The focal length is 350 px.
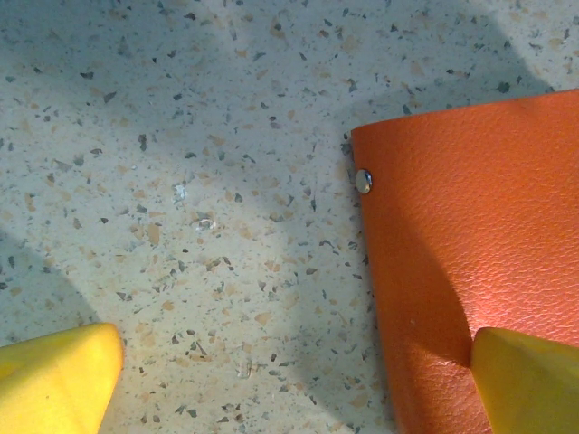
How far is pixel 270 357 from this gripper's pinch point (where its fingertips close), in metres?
0.01

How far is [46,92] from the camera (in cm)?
9.0

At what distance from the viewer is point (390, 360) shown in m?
0.09

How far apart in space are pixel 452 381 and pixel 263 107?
0.287 ft

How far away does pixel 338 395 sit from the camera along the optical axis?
102 millimetres

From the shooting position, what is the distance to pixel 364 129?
0.293 feet

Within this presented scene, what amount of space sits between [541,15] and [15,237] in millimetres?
160

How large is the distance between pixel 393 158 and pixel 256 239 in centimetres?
4.2

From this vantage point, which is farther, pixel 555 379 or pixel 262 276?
pixel 262 276

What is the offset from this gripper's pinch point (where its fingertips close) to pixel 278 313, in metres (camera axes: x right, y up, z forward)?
(-0.004, 0.007, 0.006)

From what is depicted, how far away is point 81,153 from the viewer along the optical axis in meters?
0.09

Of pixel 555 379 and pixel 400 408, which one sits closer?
pixel 555 379

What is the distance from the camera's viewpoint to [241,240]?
97mm

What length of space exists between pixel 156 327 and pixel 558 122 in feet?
0.39

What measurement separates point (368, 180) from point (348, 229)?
0.67 inches

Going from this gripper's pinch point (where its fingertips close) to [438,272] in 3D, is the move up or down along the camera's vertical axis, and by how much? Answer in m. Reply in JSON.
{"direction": "up", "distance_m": 0.020}

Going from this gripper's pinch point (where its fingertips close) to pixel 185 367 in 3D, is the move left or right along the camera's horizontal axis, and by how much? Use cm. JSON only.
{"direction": "left", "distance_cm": 3.0}

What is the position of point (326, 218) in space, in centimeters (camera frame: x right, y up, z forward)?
(1.0, -0.1, 9.9)

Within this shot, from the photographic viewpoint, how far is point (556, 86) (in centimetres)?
10.5

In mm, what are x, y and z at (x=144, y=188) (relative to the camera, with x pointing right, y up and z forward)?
(-39, 7, 94)

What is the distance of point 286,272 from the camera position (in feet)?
0.33

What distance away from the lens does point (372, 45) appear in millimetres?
99

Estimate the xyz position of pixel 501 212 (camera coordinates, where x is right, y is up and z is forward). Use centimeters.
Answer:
(5.3, 0.1, 8.8)

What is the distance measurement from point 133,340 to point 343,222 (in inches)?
2.61
